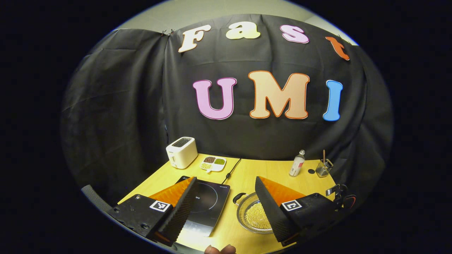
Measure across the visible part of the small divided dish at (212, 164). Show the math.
Real size ≈ 15.9 cm
Edges: (200, 164), (225, 164)
Apparent size = 225 − 200 = 25 px
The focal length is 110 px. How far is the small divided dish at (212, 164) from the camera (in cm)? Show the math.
Distance = focal length × real size / apparent size = 110 × 15.9 / 25 = 70.0 cm
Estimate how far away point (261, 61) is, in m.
0.501
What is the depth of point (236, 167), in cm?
66.2
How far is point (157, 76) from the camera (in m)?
0.719
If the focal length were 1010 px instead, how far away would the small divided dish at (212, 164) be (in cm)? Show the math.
Distance = focal length × real size / apparent size = 1010 × 15.9 / 25 = 642.4 cm
